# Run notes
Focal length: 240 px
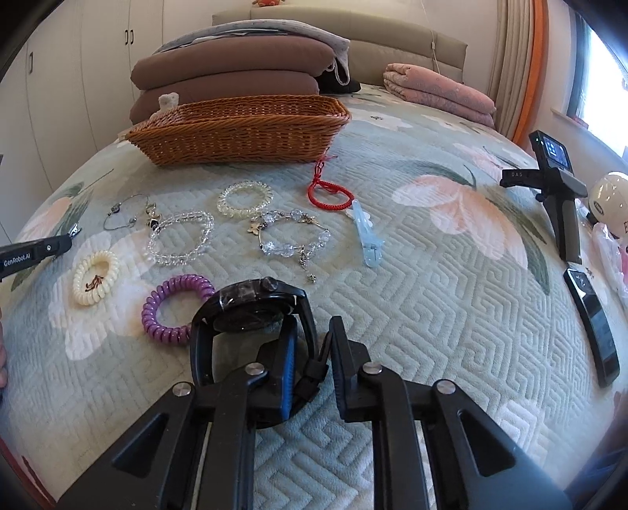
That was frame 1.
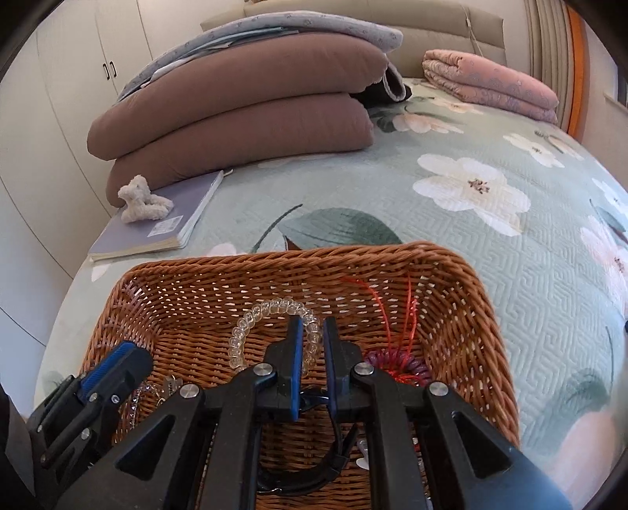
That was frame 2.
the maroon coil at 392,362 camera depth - 143 millimetres.
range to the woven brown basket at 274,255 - 158 millimetres.
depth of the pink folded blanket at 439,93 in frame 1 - 908 millimetres.
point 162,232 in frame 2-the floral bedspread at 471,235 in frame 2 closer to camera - The floral bedspread at 471,235 in frame 2.
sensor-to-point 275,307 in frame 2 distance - 137 millimetres.
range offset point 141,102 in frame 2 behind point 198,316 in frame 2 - 104 millimetres.
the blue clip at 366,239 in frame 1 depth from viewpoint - 179 millimetres.
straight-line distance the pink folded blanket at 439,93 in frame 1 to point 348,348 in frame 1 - 1387 millimetres.
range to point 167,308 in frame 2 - 186 millimetres.
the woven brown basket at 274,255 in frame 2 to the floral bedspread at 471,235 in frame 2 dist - 211 millimetres.
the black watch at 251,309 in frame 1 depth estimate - 102 millimetres.
